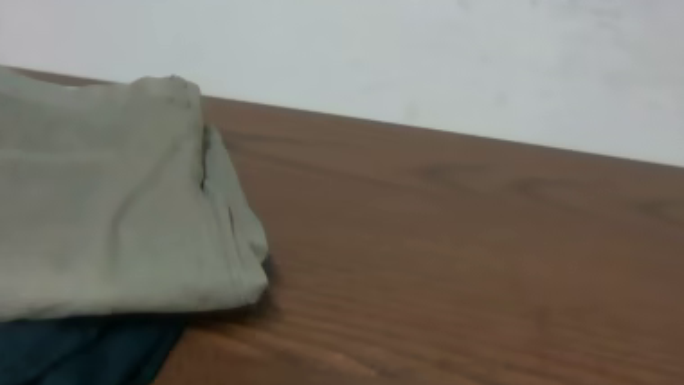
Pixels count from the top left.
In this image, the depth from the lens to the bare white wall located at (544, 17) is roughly 53.8cm.
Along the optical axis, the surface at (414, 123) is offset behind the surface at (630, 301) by 24.0cm.
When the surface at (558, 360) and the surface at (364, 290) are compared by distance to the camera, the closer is the surface at (558, 360).
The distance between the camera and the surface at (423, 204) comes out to 48.0cm.
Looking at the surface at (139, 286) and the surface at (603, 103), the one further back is the surface at (603, 103).
